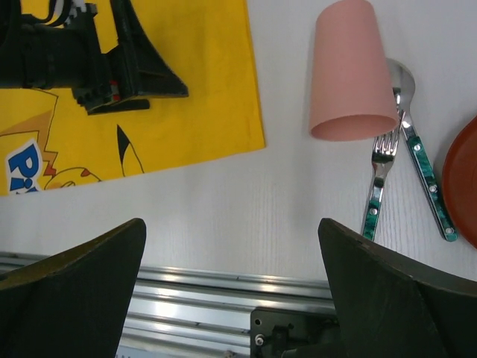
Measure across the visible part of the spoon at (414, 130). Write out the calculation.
Physical span ≈ 19.9 cm
Endpoints: (395, 61), (445, 239)
Span in pixels = sqrt((445 - 395)^2 + (239 - 61)^2) = 185 px
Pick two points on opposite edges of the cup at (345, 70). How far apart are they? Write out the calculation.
Physical span ≈ 7.2 cm
Endpoints: (313, 70), (387, 70)
Span in pixels = 387 - 313 = 74 px
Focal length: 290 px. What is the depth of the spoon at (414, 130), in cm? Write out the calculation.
Depth = focal length * physical span / span in pixels = 290 * 19.9 / 185 = 31.2 cm
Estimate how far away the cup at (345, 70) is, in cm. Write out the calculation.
Depth = focal length * physical span / span in pixels = 290 * 7.2 / 74 = 28.2 cm
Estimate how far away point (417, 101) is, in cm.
31.6
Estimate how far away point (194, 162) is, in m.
0.389
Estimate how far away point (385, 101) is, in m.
0.272
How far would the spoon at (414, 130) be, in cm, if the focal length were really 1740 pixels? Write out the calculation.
Depth = focal length * physical span / span in pixels = 1740 * 19.9 / 185 = 187.2 cm
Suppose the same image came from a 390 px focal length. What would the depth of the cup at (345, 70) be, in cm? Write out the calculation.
Depth = focal length * physical span / span in pixels = 390 * 7.2 / 74 = 37.9 cm
